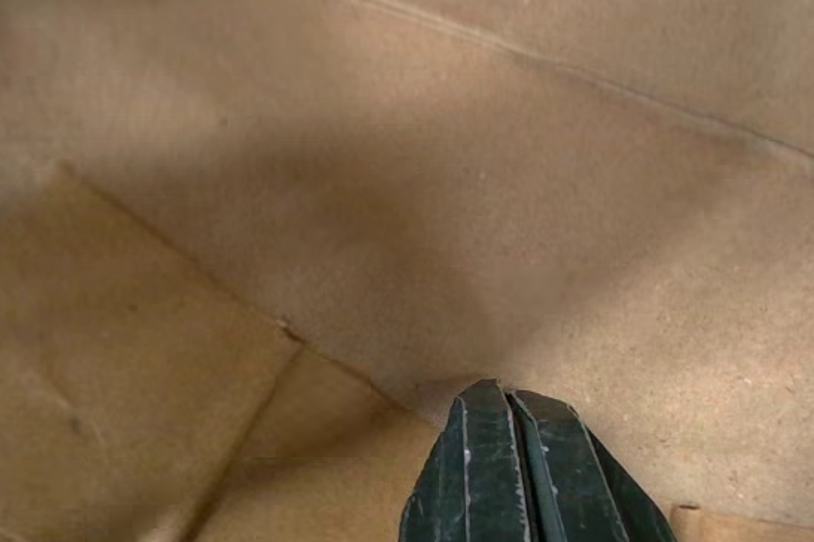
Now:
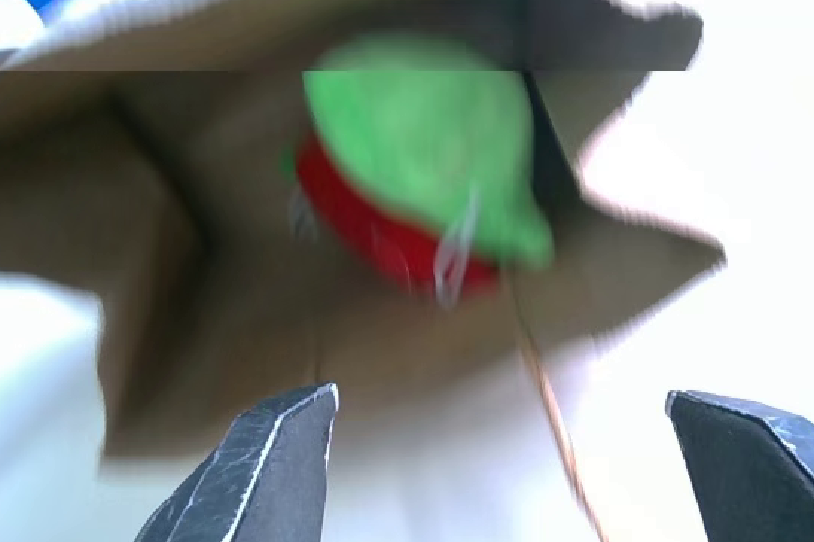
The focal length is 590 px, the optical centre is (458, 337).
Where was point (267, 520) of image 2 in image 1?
on the gripper
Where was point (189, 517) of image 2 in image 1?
on the gripper
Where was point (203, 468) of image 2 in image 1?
on the gripper
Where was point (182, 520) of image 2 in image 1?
on the gripper
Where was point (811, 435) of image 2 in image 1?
on the gripper
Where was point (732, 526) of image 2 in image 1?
on the gripper
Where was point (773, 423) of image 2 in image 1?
on the gripper
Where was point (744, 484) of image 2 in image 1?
on the gripper
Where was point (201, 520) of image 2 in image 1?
on the gripper
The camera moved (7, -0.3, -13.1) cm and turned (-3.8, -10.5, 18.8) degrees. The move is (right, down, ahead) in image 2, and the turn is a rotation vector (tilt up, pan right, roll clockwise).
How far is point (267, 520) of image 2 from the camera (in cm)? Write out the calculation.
Match in image 1: it moves with the camera, so can't triangulate
Depth: about 6.7 cm
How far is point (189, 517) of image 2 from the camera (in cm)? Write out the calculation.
Match in image 1: it moves with the camera, so can't triangulate
Depth: about 6.2 cm
